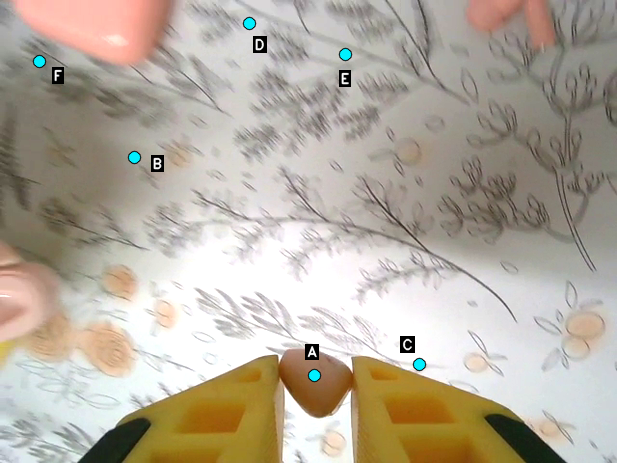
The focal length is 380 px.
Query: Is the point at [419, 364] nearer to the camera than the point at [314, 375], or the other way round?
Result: The point at [314, 375].
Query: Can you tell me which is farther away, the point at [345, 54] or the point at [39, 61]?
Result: The point at [39, 61].
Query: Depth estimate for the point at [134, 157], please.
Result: 6.5 in.
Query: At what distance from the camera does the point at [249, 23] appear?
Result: 5.7 in.
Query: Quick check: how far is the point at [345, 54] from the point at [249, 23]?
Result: 1.6 in.
